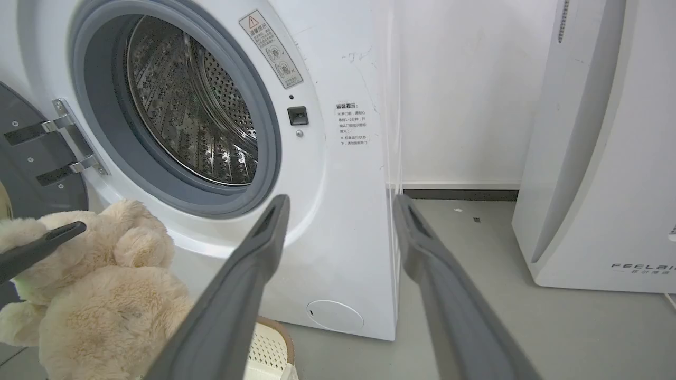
**How far is pixel (522, 188) from where the picture was taken (m)? Leave out the unit.**
0.628

**Which is the more faraway one, pixel (493, 157) or pixel (95, 69)?**
pixel (493, 157)

**Guess how far pixel (555, 324) is from the lens. [m] Leave out the unit.**
0.509

**How far from the camera would you say pixel (369, 275) is (m)? Leave out the unit.**
0.411

**I wonder if pixel (551, 322) is further away from the camera than pixel (274, 76). Answer yes or no.**
Yes.

